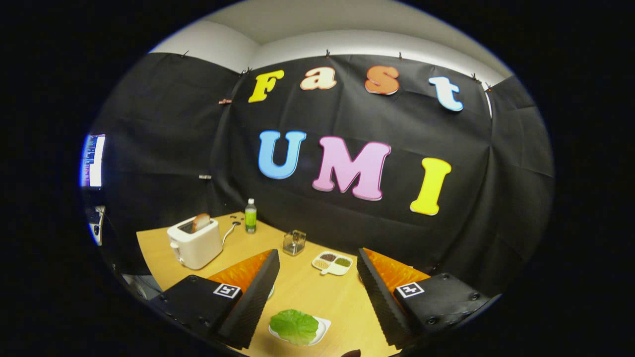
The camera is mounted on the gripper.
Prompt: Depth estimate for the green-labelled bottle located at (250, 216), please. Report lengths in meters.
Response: 0.754 meters, roughly.

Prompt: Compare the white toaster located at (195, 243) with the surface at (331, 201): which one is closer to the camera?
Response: Should be the white toaster located at (195, 243).

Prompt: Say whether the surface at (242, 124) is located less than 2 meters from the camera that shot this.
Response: Yes

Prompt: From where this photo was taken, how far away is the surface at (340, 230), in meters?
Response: Around 0.792 meters.

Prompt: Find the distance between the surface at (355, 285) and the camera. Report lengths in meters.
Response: 0.462 meters from the camera.

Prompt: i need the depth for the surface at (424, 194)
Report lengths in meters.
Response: Approximately 0.640 meters.

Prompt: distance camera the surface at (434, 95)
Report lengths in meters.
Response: Maybe 0.552 meters.

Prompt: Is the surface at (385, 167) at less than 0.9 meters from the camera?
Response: Yes

